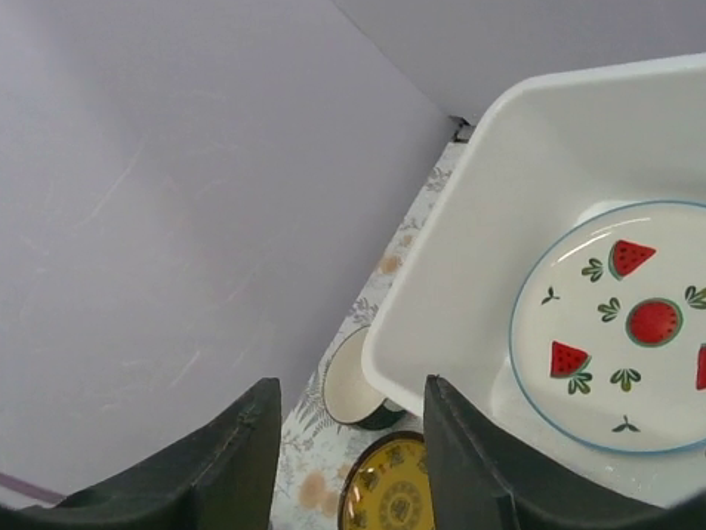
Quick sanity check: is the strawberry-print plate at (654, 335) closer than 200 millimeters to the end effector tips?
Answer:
no
